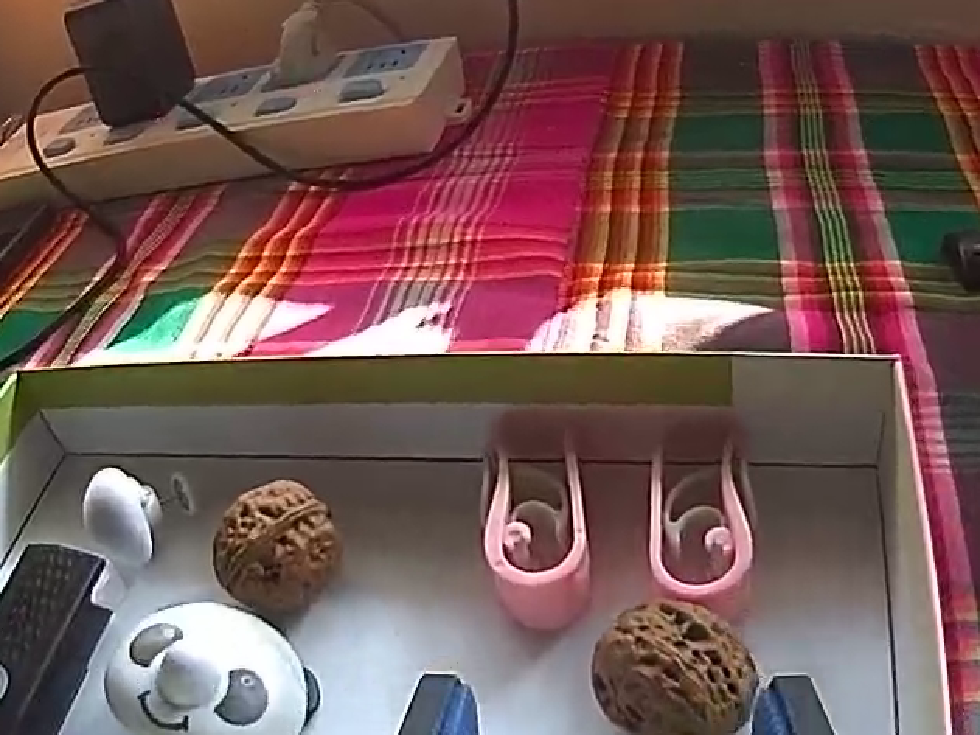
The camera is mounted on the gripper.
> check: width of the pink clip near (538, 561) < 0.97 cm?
no
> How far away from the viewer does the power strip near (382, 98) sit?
36.3 cm
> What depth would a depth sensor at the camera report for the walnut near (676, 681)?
16.4 cm
